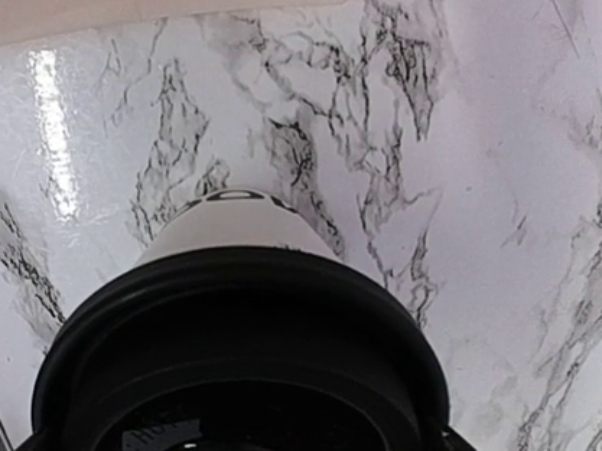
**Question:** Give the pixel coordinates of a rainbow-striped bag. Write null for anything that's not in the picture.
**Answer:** null

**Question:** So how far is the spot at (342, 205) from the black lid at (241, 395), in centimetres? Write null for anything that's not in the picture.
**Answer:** 13

